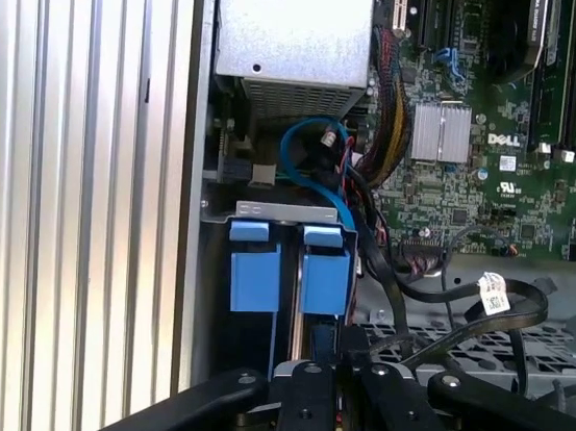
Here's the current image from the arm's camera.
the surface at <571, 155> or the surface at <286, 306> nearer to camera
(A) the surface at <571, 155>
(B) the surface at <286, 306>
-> B
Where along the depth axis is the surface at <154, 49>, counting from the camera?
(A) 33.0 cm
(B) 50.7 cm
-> A
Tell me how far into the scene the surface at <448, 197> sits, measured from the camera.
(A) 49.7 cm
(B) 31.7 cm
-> B
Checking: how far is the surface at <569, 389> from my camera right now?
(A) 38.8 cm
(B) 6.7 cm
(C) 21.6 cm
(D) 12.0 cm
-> C
